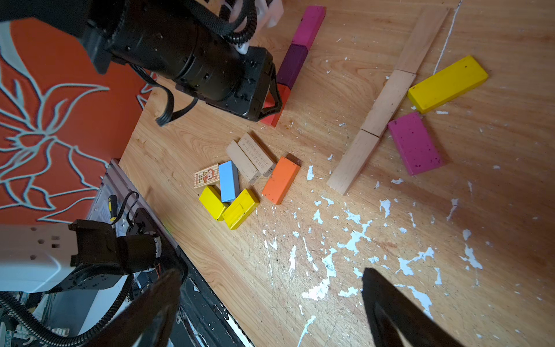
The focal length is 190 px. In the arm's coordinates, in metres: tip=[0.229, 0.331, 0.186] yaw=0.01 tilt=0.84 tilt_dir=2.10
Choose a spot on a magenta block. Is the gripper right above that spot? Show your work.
Magenta block: pixel (414, 143)
Spot straight below the gripper: (338, 244)
Offset right in the image ~ 0.089 m
Offset up in the image ~ 0.102 m
Image right, in the arm's axes = (cos(yaw), sin(yaw)) = (cos(0.01), sin(0.01)) = (1.000, 0.010)
Image up, in the arm's axes = (-sin(yaw), cos(yaw)) = (-0.010, 1.000)
Move = offset right * image right + offset up * image up = 0.089 * (1.000, 0.010) + 0.102 * (-0.010, 1.000) = (0.088, 0.103) m
Goal = tip + move = (0.229, 0.331) + (0.088, 0.103) = (0.317, 0.434) m
Length of the move = sqrt(0.088**2 + 0.103**2) = 0.135 m
Lined up (within 0.02 m)? 0.135 >= 0.02, so no
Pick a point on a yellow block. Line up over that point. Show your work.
Yellow block: pixel (447, 84)
Spot straight below the gripper: (338, 244)
Offset right in the image ~ 0.126 m
Offset up in the image ~ 0.158 m
Image right, in the arm's axes = (cos(yaw), sin(yaw)) = (cos(0.01), sin(0.01)) = (1.000, 0.010)
Image up, in the arm's axes = (-sin(yaw), cos(yaw)) = (-0.010, 1.000)
Move = offset right * image right + offset up * image up = 0.126 * (1.000, 0.010) + 0.158 * (-0.010, 1.000) = (0.124, 0.159) m
Goal = tip + move = (0.229, 0.331) + (0.124, 0.159) = (0.353, 0.490) m
Length of the move = sqrt(0.124**2 + 0.159**2) = 0.202 m
Lined up before the move (within 0.02 m)? 0.202 >= 0.02, so no
